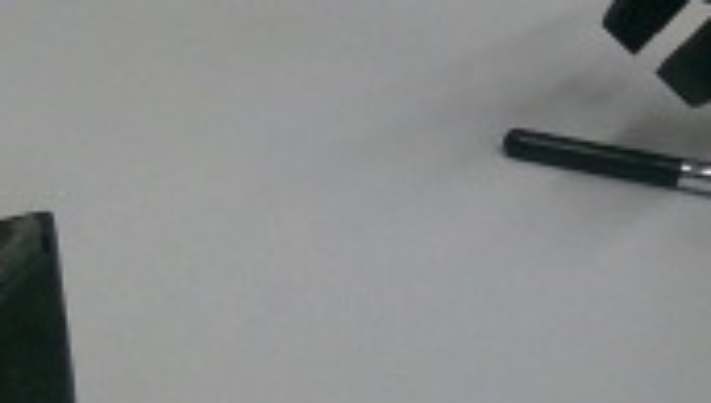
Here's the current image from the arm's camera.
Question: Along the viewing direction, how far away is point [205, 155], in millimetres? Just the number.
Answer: 347

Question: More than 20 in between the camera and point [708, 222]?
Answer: nope

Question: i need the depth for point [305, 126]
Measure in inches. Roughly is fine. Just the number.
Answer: 15

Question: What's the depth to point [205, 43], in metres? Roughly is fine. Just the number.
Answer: 0.43

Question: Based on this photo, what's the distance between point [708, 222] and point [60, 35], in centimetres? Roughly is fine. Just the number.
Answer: 29

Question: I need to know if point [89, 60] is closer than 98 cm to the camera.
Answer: yep

